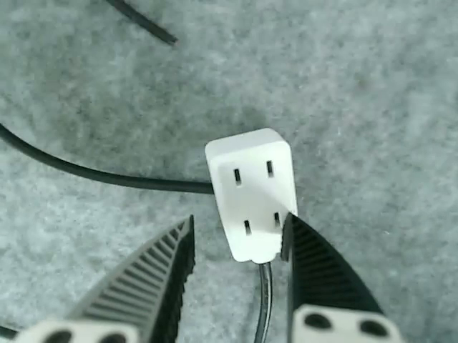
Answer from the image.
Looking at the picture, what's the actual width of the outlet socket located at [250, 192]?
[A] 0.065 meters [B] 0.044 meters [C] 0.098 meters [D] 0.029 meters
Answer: D
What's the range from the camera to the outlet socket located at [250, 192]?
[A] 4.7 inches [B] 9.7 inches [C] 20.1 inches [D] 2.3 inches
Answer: A
